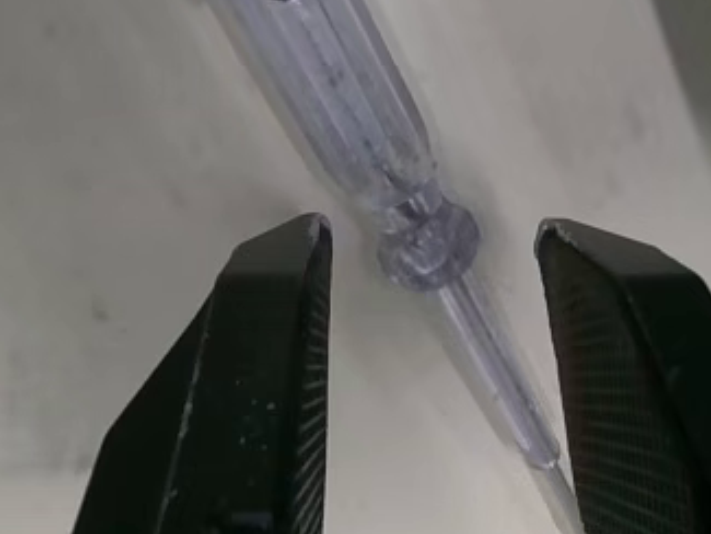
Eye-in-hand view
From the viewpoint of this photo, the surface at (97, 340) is 11.1 centimetres away.
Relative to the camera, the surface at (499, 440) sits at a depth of 12.5 centimetres.
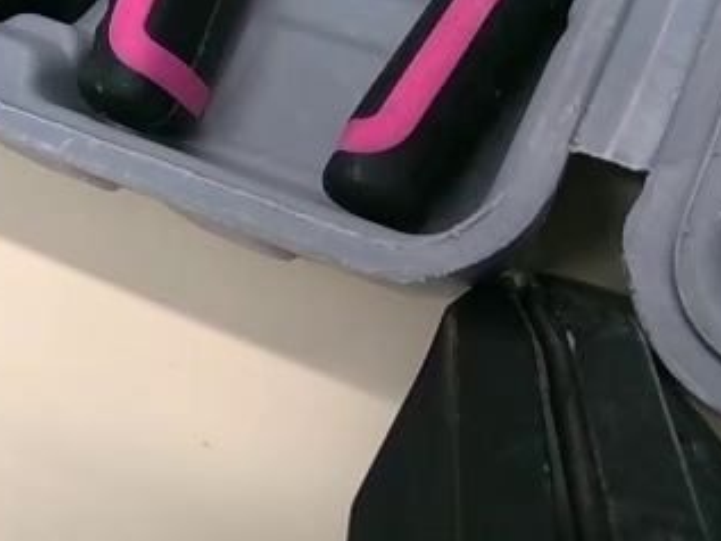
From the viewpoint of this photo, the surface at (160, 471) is 10.3 centimetres away.
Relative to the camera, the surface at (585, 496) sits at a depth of 6.3 centimetres.
